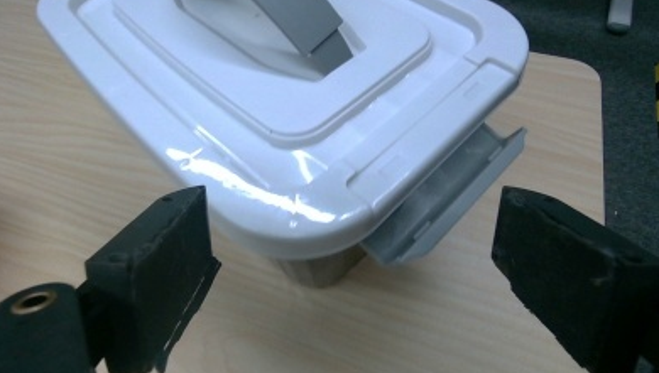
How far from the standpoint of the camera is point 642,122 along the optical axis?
3.595ft

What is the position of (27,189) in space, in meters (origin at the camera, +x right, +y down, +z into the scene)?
(-0.247, 0.003, 0.293)

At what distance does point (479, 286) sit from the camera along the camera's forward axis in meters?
0.240

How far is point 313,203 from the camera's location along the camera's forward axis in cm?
13.0

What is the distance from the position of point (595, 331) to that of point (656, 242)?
113.5cm

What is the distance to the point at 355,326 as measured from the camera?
22.9 cm

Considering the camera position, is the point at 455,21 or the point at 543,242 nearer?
the point at 543,242

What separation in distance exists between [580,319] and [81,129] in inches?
15.05

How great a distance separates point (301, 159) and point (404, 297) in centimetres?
13.8

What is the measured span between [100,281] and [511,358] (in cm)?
22.9

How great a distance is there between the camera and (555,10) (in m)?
1.384

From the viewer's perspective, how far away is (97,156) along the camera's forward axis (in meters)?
0.308

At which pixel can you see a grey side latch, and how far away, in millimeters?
(448,198), 164 millimeters

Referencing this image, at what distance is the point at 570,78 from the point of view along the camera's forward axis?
0.341 m

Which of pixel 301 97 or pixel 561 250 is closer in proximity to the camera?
pixel 561 250

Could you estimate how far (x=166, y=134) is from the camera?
14.8 centimetres

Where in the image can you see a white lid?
(259, 86)

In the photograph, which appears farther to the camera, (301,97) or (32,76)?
(32,76)

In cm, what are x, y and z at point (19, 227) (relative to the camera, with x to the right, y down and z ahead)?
(-23.8, 3.1, 27.5)
